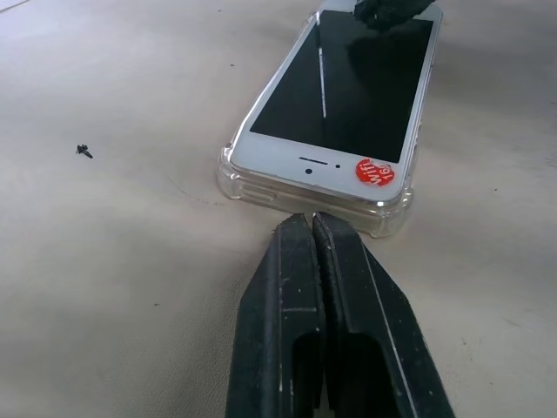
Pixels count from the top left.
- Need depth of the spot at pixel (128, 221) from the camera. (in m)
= 0.109
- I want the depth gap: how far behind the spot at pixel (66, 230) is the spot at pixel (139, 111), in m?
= 0.030
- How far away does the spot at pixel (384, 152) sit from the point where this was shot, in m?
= 0.112
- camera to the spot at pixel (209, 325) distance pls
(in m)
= 0.089
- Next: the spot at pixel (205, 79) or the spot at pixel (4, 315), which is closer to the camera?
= spot at pixel (4, 315)
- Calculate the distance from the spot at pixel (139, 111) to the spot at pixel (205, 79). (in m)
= 0.032
